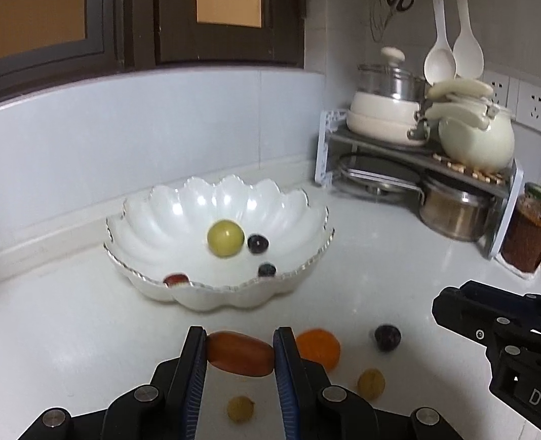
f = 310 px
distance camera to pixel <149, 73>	43 cm
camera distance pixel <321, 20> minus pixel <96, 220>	17 cm
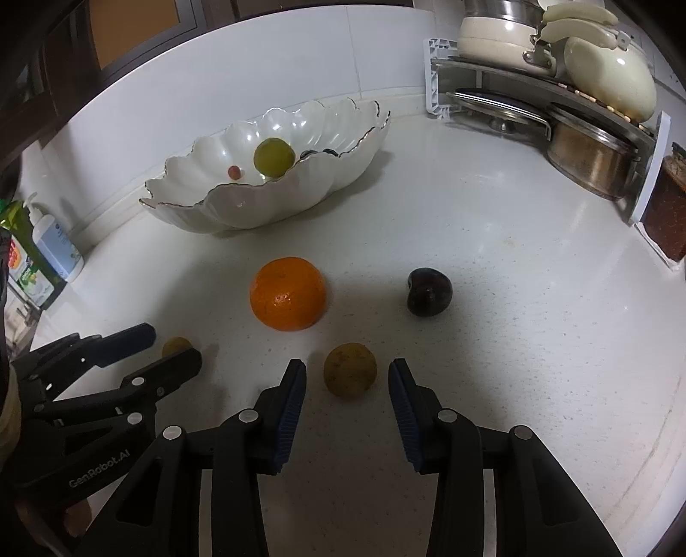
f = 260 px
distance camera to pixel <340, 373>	12 cm
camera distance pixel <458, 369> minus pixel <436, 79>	-20 cm
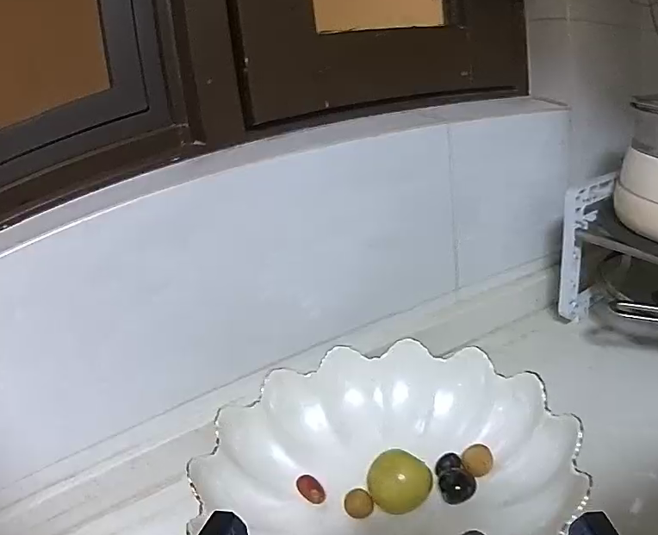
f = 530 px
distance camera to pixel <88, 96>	48 cm
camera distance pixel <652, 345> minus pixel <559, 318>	-8 cm
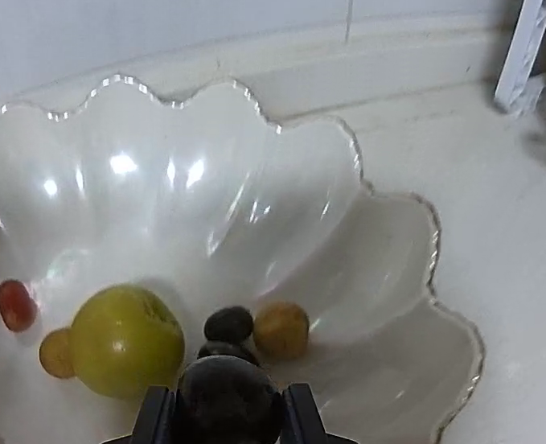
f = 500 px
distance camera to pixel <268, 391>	11 cm
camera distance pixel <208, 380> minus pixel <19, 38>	-13 cm
